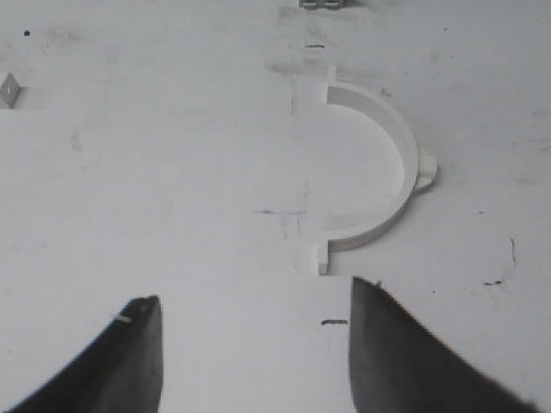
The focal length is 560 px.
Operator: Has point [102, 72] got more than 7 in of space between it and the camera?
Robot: Yep
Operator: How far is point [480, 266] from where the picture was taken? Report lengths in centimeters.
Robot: 35.2
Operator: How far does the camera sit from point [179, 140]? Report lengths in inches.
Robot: 15.7
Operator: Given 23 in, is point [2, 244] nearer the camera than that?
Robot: Yep
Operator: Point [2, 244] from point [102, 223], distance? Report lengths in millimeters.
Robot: 66
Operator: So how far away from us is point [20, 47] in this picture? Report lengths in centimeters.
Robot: 44.4
